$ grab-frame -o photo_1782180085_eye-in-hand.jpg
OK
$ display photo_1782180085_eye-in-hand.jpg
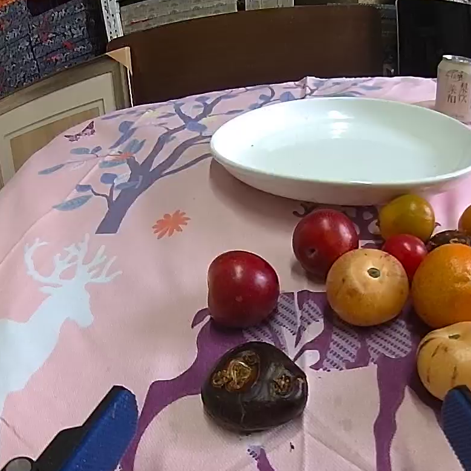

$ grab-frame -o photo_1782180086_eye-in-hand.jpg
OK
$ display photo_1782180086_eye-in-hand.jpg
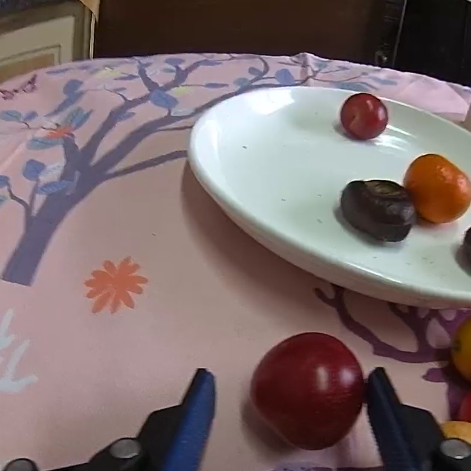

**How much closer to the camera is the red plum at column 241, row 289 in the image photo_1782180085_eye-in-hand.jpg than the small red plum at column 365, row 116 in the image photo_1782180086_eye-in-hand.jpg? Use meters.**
0.09

